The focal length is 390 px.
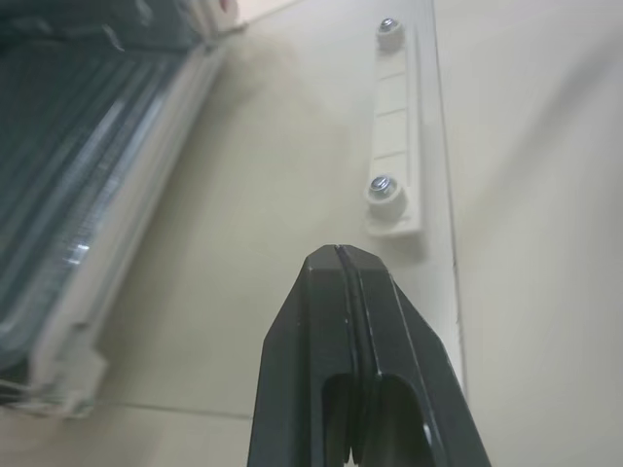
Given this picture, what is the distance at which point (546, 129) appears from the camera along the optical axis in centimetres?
19.7

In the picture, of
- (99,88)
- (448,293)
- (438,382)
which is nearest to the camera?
(438,382)

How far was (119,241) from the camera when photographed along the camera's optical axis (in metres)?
0.183

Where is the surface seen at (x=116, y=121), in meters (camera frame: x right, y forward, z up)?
(-0.122, 0.238, 0.071)

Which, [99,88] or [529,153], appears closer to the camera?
[529,153]

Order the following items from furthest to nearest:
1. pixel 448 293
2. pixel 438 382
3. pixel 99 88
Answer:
pixel 99 88, pixel 448 293, pixel 438 382

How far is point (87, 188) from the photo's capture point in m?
0.209

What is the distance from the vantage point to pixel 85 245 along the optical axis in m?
0.178

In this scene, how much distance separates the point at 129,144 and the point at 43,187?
0.179ft

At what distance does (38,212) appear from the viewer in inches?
8.10

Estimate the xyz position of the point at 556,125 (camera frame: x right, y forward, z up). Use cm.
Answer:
(12.8, 19.8, 5.7)

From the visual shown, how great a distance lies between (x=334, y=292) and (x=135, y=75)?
0.259 metres

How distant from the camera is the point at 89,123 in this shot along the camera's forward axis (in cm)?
24.4

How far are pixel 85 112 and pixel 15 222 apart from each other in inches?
3.57

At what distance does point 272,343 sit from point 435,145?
0.172 m

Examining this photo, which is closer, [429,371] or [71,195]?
[429,371]

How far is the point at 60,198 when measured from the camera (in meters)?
0.209

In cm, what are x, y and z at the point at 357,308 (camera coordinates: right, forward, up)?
(0.8, 6.8, -1.3)

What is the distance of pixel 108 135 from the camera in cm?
23.2

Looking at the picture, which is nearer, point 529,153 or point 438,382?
point 438,382

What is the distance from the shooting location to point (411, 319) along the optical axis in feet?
0.223

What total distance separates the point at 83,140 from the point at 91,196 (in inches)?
2.17
